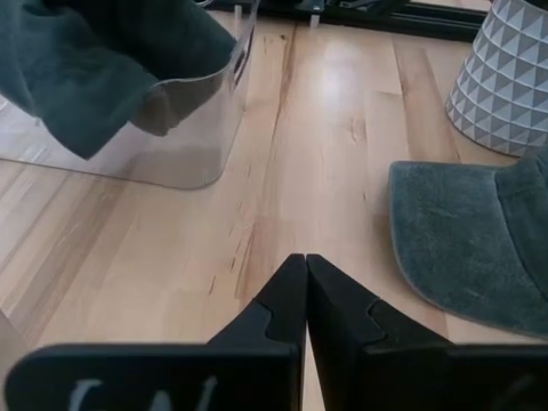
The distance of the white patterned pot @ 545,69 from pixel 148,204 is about 33.8 cm.
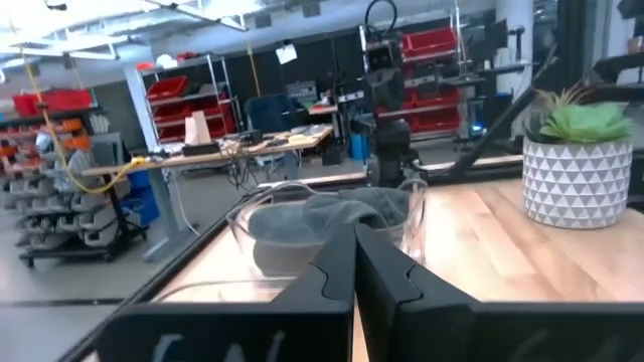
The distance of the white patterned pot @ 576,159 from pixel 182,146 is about 261.5 cm.
